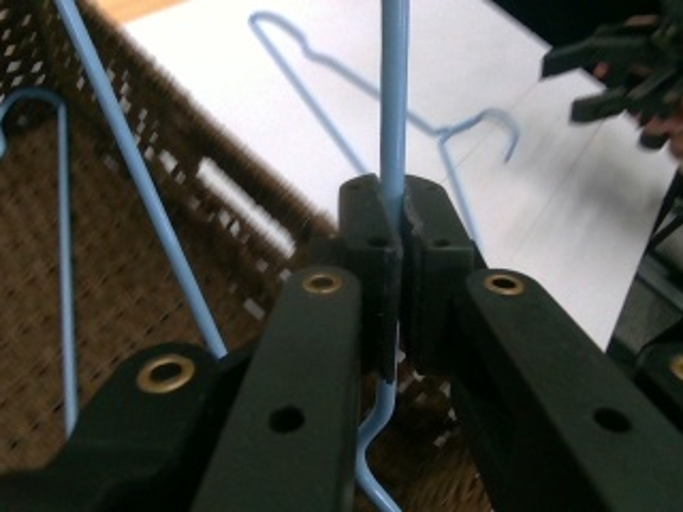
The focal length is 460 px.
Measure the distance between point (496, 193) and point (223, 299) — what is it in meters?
0.278

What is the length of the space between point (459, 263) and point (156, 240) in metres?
0.273

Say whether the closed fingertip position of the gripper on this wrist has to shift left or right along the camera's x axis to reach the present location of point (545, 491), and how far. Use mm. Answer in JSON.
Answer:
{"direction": "right", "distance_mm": 16}

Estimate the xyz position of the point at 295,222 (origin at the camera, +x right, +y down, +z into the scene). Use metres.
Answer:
(-0.023, -0.017, 0.238)

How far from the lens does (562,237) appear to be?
1.440 ft

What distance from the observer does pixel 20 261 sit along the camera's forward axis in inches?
11.19

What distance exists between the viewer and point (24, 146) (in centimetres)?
32.0

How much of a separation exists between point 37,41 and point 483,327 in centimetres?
35.4

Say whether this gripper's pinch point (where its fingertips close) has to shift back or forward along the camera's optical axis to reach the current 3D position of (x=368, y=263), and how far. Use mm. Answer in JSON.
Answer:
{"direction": "back", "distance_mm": 19}

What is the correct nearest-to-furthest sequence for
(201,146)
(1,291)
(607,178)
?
1. (201,146)
2. (1,291)
3. (607,178)

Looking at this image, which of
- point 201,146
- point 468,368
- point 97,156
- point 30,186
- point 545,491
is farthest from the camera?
point 97,156

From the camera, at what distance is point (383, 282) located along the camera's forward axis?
90 mm

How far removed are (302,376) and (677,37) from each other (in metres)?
0.442

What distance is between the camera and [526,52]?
582 millimetres

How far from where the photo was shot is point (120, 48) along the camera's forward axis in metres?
0.251

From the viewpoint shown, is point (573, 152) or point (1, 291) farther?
point (573, 152)

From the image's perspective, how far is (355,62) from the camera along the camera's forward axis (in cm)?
47.3

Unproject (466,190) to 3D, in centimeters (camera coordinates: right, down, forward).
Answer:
(11.7, -6.1, 43.0)

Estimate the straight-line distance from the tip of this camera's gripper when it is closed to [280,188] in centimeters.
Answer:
13.4

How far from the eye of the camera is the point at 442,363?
91 mm

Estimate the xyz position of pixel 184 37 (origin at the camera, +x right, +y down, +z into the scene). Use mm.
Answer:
(-141, -197, 420)

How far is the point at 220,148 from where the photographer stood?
24.3 centimetres

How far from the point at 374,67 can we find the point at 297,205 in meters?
0.306

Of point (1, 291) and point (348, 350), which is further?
point (1, 291)

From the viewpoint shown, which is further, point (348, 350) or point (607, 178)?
point (607, 178)

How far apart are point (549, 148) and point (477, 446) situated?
49.3cm

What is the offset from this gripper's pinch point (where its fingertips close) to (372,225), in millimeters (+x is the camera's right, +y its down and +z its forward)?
(-2, -2, -11)
